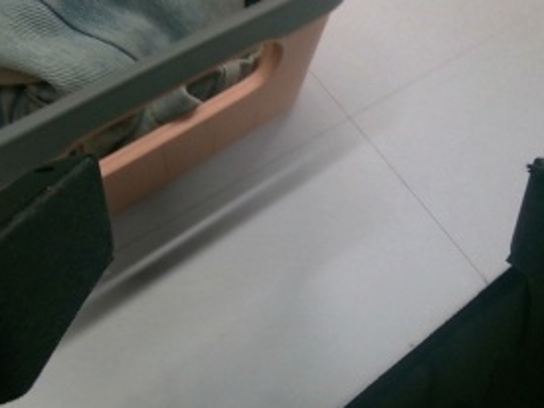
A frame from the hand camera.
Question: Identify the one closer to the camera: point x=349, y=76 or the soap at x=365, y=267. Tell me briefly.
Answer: I can't find the soap in this picture.

Question: I'm wondering how far the basket at x=200, y=123 is from point x=275, y=306. Report lengths in centimetres. No need to be exact. Tell me briefly.
Answer: 8 centimeters or so.

Question: Tell me the distance from the viewpoint to point x=165, y=90. Report lengths in centimetres. No need to be exact. Tell me briefly.
Answer: 13 centimeters.

